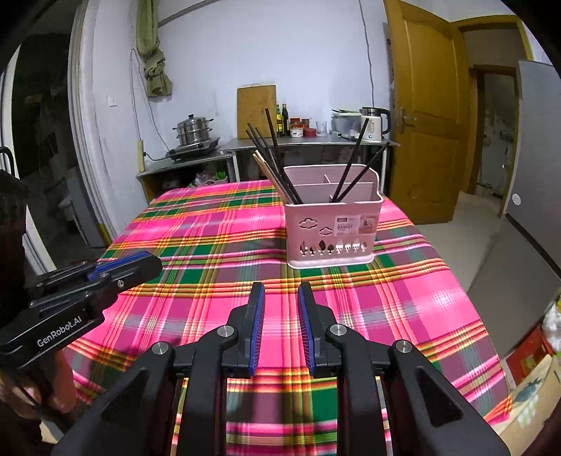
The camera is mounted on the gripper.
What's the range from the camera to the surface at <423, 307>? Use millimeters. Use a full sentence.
The camera depth at the surface at <423, 307> is 246 mm.

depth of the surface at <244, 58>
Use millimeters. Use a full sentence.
The surface at <244, 58> appears at a camera distance of 1270 mm.

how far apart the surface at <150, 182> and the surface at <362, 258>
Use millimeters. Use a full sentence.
A straight line from the surface at <150, 182> to the surface at <362, 258> would be 1598 mm long.

